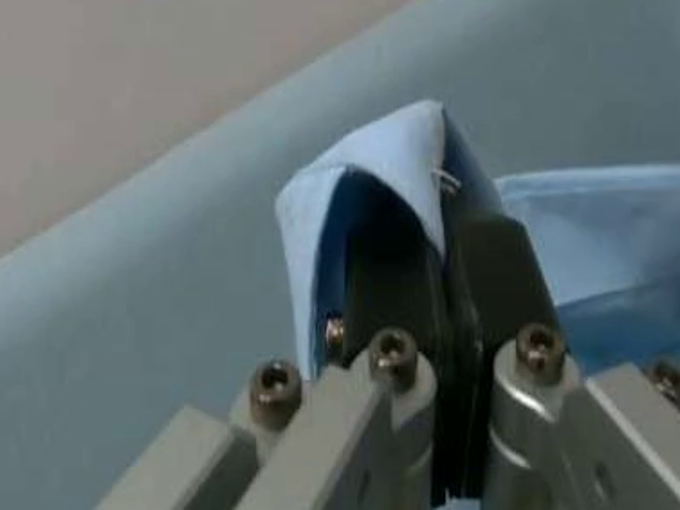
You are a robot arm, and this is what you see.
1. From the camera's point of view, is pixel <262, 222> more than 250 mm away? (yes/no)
yes
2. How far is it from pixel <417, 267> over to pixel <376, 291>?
1.0 cm
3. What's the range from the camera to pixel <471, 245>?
11.8 cm
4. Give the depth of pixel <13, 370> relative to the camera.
52.1 cm
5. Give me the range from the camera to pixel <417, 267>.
11.6 cm
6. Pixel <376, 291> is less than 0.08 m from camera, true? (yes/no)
no
